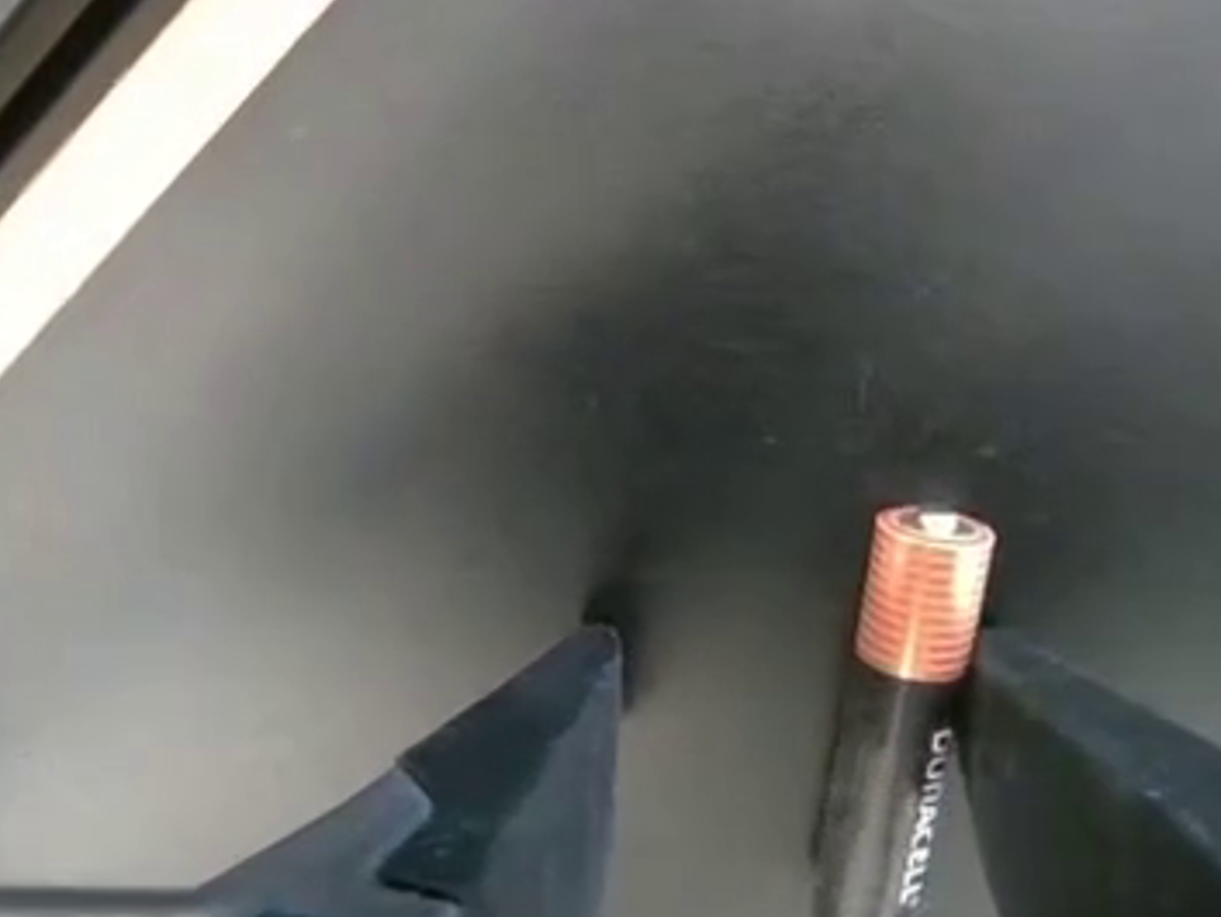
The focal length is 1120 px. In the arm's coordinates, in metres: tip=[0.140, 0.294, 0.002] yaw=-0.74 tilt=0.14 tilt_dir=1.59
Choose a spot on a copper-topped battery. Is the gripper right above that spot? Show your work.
Copper-topped battery: at (907, 724)
Going straight down, the gripper lands at: (795, 691)
Offset right in the picture ~ 0.011 m
Offset up in the picture ~ 0.000 m
Picture right, in the arm's axes = (cos(yaw), sin(yaw)) = (cos(-0.74), sin(-0.74)) = (0.738, -0.674)
Picture up, in the arm's axes = (-sin(yaw), cos(yaw)) = (0.674, 0.738)
Move = offset right * picture right + offset up * picture up = 0.011 * (0.738, -0.674) + 0.000 * (0.674, 0.738) = (0.008, -0.007) m
Goal = tip + move = (0.140, 0.294) + (0.008, -0.007) = (0.148, 0.287) m
Length of the move = sqrt(0.008**2 + (-0.007)**2) = 0.011 m
Lined up (within 0.02 m)? 0.011 < 0.02, so yes
